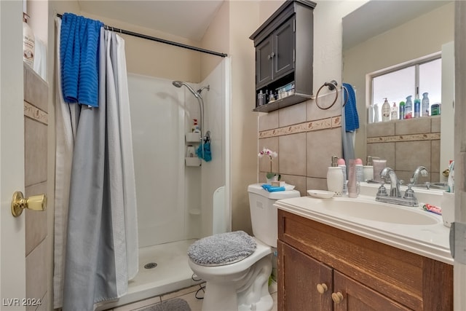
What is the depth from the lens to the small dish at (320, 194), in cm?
104.2
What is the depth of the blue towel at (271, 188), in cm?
129.4
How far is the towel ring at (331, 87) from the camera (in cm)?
120.4
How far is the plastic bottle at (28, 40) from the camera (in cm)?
86.7
